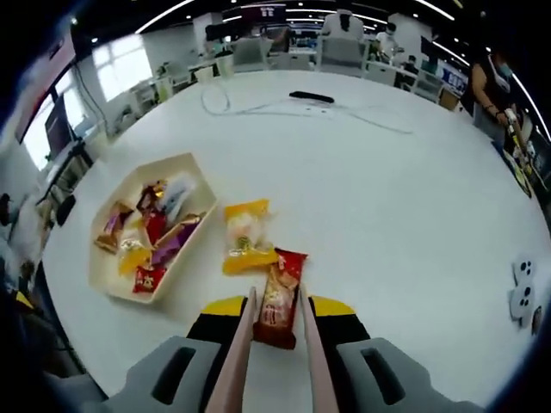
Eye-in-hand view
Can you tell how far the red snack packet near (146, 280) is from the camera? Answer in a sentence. That's 134 millimeters.
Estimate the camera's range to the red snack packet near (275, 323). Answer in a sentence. I'd say 114 millimeters.
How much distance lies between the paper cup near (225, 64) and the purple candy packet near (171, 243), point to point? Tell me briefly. ~831 millimeters
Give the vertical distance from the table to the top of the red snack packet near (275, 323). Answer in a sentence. It reaches 18 millimeters.
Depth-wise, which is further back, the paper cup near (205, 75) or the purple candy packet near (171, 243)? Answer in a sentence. I think the paper cup.
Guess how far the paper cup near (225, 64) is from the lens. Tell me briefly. About 588 millimeters from the camera.
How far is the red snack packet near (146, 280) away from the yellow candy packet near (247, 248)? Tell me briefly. About 108 millimeters apart.
